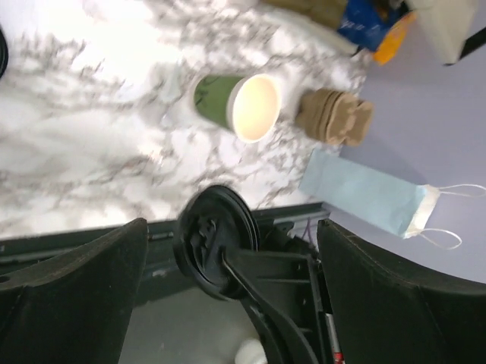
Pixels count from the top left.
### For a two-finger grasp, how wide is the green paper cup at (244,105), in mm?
approx. 76 mm

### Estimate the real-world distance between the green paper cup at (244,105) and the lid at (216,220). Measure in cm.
approx. 19.8 cm

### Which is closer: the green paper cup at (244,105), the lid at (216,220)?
the lid

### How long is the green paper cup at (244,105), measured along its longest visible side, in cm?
approx. 11.7 cm

